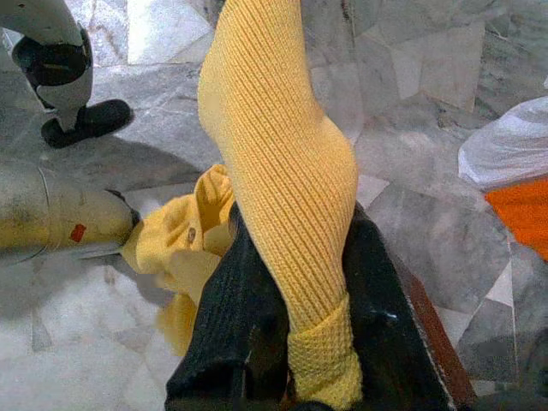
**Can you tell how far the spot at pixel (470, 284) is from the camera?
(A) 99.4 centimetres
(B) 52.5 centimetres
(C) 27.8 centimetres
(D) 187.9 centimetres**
A

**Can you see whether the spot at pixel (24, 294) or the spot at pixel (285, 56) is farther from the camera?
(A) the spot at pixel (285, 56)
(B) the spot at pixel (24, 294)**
B

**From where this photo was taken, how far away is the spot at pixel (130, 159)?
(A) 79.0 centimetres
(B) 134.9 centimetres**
A

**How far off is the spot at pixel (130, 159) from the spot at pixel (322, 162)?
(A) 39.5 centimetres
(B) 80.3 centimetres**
B

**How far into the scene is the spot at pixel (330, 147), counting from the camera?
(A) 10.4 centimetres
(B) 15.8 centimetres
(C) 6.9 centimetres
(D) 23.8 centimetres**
C

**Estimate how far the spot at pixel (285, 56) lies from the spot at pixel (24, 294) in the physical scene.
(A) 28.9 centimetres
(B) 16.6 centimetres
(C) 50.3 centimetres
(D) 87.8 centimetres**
D

